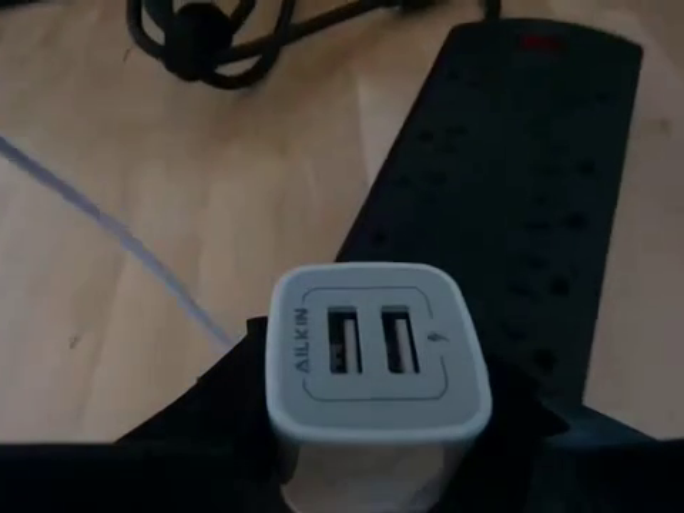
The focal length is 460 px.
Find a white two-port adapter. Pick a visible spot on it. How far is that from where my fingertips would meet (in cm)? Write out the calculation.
Where the fingertips would meet: at (348, 340), depth ≈ 11.0 cm
White two-port adapter: at (376, 378), depth ≈ 7.3 cm
Forward = object depth - fingertip depth = 7.3 - 11.0 = -3.7 cm
Right of the fingertips ≈ 0.1 cm
Down from the fingertips ≈ 0.0 cm
Distance = √(forward² + right² + down²) = √((-3.7)² + 0.1² + 0.0²) = 3.7 cm
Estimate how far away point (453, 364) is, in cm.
7.4
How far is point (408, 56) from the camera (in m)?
0.299
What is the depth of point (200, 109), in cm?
30.4
